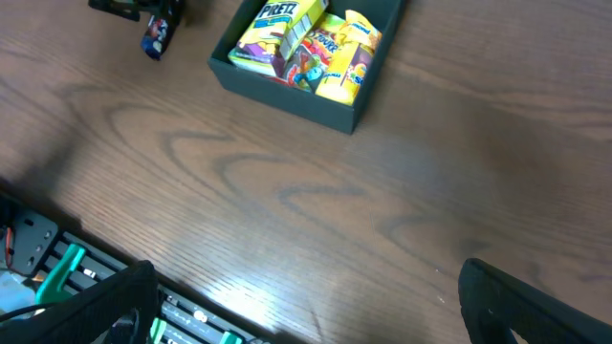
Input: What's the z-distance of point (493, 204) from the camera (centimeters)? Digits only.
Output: 38.1
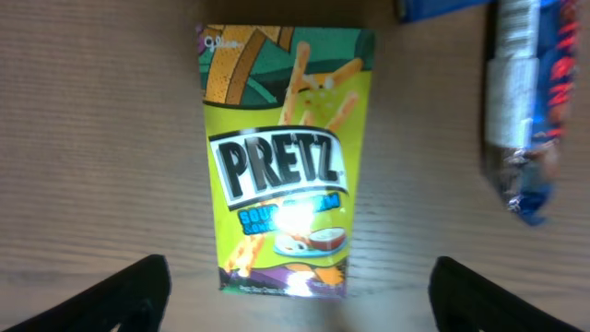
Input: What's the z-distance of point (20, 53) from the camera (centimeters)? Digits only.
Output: 16.3
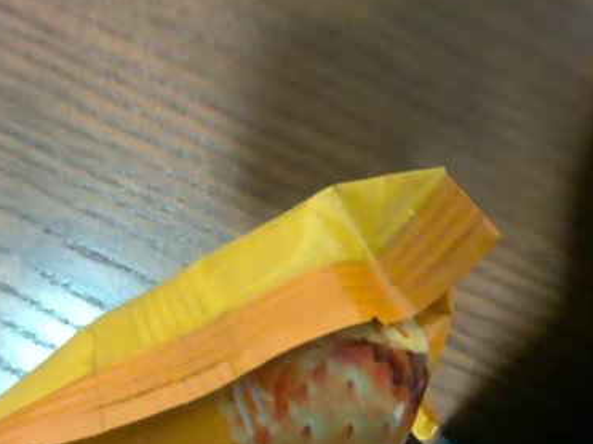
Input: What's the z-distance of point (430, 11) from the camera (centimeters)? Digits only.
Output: 15.0
